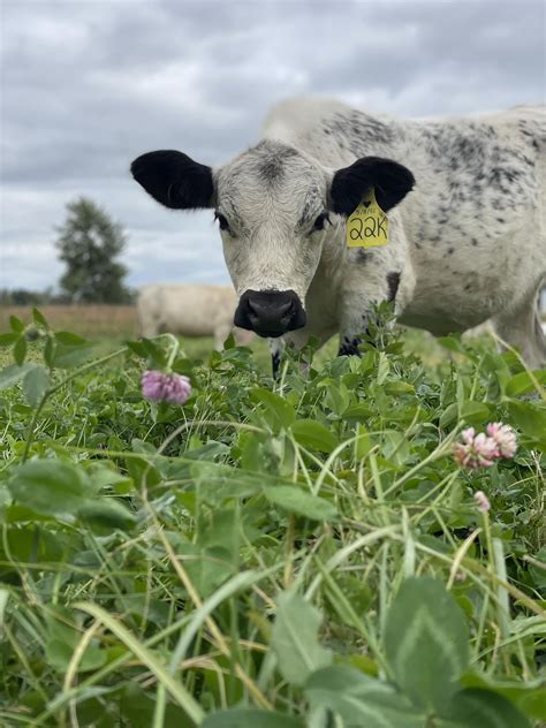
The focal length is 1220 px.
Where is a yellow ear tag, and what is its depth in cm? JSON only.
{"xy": [368, 224], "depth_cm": 192.0}
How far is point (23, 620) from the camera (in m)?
1.023
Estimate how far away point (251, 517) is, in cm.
107.7
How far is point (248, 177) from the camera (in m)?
1.837
